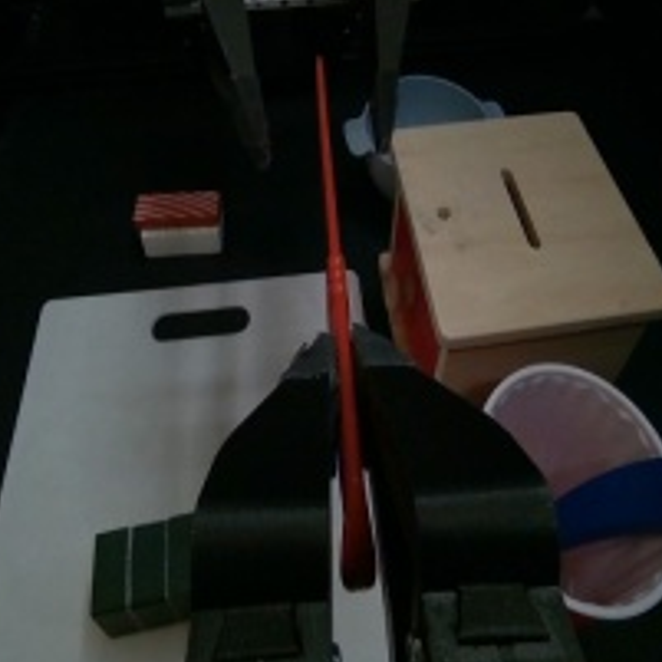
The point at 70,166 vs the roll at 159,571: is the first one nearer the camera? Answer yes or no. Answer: No.
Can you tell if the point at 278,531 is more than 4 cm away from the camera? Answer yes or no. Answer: Yes.
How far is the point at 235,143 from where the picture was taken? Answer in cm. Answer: 53.5 cm.
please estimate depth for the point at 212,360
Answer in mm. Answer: 408 mm.
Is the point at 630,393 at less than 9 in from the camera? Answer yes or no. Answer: No.
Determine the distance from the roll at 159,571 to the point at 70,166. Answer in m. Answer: 0.355 m.
